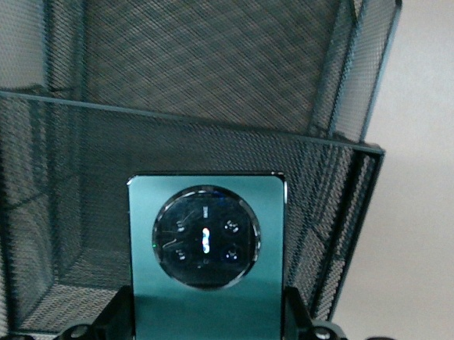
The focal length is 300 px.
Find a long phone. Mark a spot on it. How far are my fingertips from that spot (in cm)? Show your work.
Where the fingertips would meet: at (211, 298), depth ≈ 16.4 cm
Long phone: at (207, 273), depth ≈ 13.4 cm
Ahead = object depth - fingertip depth = 13.4 - 16.4 = -3.0 cm
Right of the fingertips ≈ 0.0 cm
Down from the fingertips ≈ -2.2 cm
Straight-line distance = √(ahead² + right² + down²) = √((-3.0)² + 0.0² + (-2.2)²) = 3.7 cm
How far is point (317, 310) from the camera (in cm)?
24.1
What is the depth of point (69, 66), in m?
0.270
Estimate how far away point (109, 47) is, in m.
0.291
